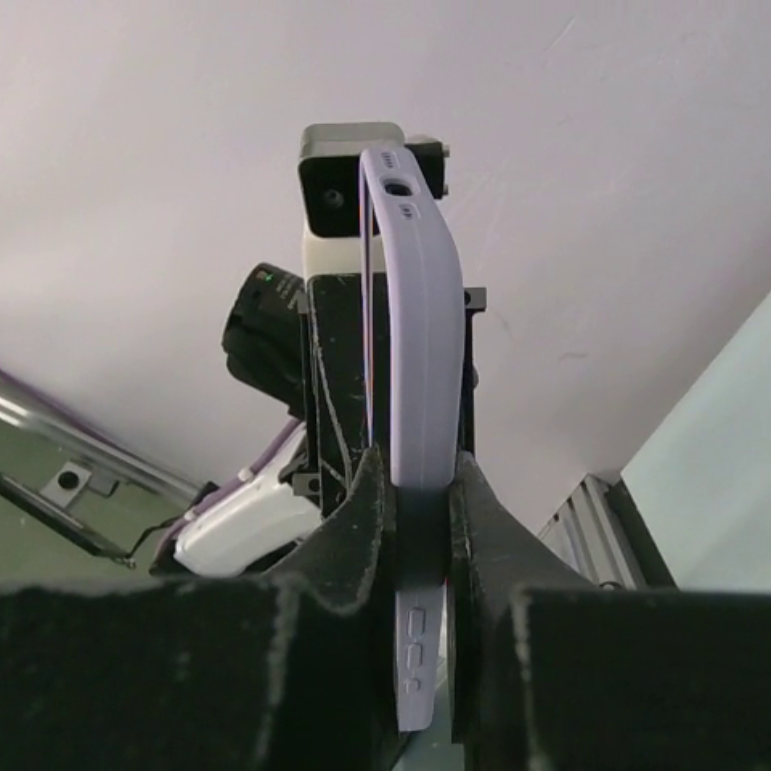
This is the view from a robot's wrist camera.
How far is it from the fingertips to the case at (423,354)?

Around 45 mm

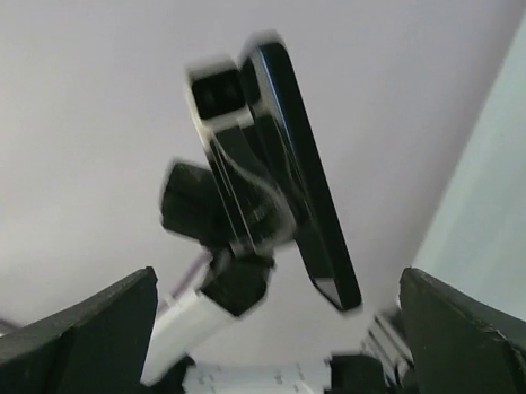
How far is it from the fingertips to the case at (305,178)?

Around 81 mm

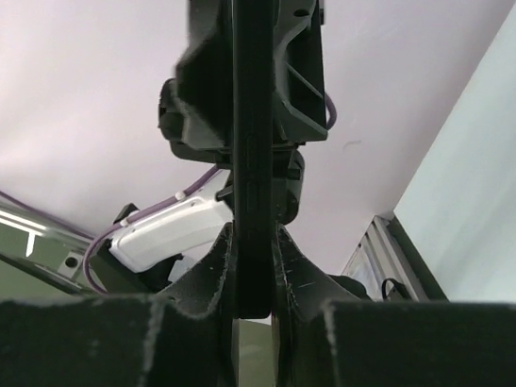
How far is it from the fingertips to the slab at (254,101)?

Around 59 mm

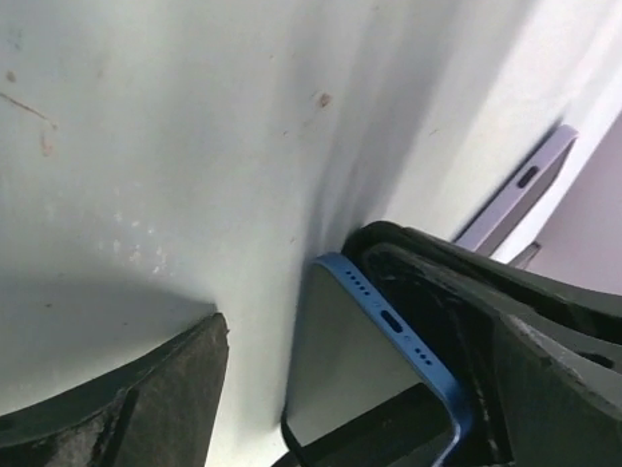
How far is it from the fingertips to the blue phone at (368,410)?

Around 53 mm

